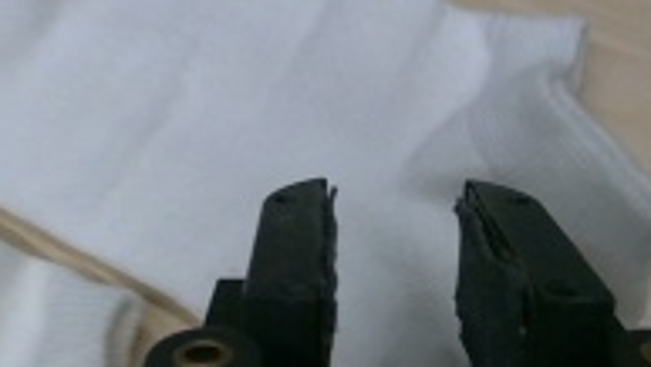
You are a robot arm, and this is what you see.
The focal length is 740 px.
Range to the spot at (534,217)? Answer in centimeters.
~8.9 cm
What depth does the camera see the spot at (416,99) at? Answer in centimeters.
~14.6 cm
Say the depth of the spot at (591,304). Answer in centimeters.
~7.1 cm
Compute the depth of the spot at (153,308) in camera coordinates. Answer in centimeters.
~13.6 cm
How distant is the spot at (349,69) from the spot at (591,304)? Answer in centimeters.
~9.6 cm
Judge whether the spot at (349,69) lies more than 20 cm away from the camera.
no
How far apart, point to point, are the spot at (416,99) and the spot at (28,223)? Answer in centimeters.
~8.2 cm
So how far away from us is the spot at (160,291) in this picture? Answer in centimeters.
~13.7 cm
